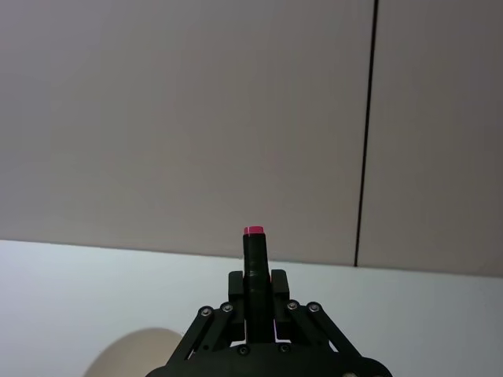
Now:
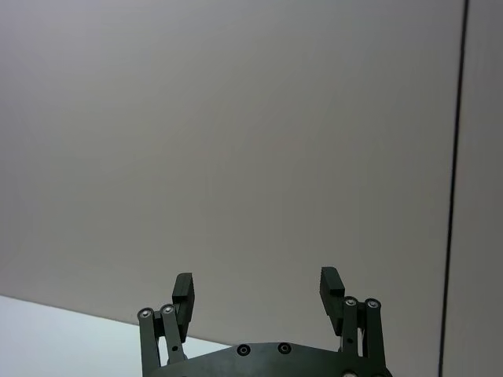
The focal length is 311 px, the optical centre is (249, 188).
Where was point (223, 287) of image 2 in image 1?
[159, 201]
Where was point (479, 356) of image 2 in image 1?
[387, 235]
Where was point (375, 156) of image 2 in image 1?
[294, 51]
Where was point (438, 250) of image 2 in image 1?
[357, 146]
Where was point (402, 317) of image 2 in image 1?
[326, 210]
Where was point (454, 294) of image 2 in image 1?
[370, 185]
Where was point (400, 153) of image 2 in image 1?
[319, 46]
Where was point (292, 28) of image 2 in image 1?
out of view
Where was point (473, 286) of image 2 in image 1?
[386, 176]
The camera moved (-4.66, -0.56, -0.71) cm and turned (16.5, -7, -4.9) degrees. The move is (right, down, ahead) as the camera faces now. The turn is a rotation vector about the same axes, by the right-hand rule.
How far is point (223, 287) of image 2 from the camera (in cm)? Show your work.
Same point in image 1: (159, 201)
Lens distortion: small
Without the rotation = (159, 201) rotated by (-16.5, 7, 4.9) degrees = (191, 286)
Disparity in x = 191 - 223 = -32 px
Pixels from centre = 191 - 249 = -58 px
Depth = (focal length * move right - pixels from centre * move ahead) / disparity = (311 * (-4.66) - (-58) * (-0.71)) / (-32) = (-1449.26 - 41.18) / (-32) = -1490.44 / (-32) = 46.6 cm
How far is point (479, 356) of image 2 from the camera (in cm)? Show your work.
Same point in image 1: (387, 235)
Lens distortion: small
Without the rotation = (387, 235) rotated by (-16.5, 7, 4.9) degrees = (443, 357)
Disparity in x = 443 - 479 = -36 px
Pixels from centre = 443 - 249 = 194 px
Depth = (focal length * move right - pixels from centre * move ahead) / disparity = (311 * (-4.66) - 194 * (-0.71)) / (-36) = (-1449.26 - (-137.74)) / (-36) = -1311.52 / (-36) = 36.4 cm
